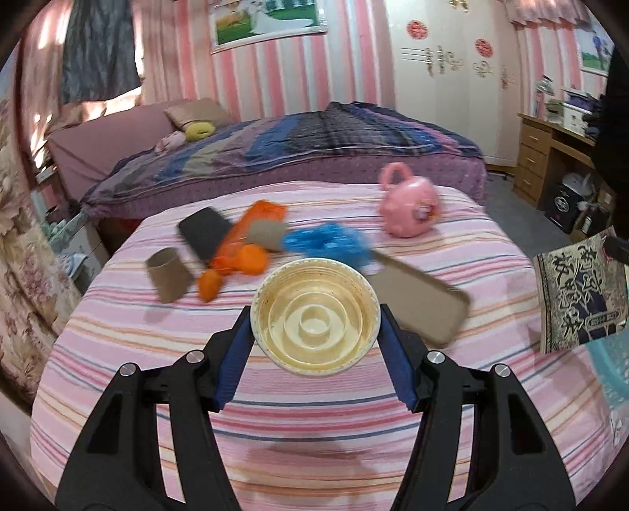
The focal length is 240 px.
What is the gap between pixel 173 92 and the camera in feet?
6.686

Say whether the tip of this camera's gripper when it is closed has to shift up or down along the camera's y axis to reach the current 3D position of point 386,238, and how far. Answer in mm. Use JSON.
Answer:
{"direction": "up", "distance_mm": 51}

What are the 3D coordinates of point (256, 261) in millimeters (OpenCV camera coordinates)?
(-71, 14, 291)

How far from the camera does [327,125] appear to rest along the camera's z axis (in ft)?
3.543

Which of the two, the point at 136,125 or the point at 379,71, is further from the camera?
the point at 379,71

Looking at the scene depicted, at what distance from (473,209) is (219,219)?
0.439m

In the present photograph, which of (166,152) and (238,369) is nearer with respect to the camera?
(238,369)

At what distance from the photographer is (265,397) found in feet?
0.548

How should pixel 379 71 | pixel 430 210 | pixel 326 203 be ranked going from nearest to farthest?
pixel 430 210 → pixel 326 203 → pixel 379 71

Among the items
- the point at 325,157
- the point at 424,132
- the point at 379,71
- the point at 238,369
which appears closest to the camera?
the point at 238,369

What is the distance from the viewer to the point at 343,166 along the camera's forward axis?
0.834 meters

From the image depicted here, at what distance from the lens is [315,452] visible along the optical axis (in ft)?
0.417

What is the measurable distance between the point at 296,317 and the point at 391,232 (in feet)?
0.812

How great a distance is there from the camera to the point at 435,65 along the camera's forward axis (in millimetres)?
1536

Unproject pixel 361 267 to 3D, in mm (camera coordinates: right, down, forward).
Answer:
(54, 20, 274)

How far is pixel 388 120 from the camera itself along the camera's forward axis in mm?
1178

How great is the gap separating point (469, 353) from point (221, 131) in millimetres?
2107

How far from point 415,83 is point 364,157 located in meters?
1.634

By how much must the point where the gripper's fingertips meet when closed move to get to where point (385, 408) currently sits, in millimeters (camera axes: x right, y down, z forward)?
(54, 86, 20)

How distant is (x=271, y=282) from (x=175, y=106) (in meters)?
2.758

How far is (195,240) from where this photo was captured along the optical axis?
0.344m

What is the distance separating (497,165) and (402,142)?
2.111 meters

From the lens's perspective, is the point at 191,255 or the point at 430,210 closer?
the point at 430,210

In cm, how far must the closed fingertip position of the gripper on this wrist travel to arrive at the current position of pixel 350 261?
13.6

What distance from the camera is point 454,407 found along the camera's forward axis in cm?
4.7

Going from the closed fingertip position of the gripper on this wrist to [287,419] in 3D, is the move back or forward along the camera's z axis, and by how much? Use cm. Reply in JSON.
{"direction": "forward", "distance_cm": 2.0}

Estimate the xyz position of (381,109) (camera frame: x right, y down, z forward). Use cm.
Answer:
(63.1, -132.0, 194.2)
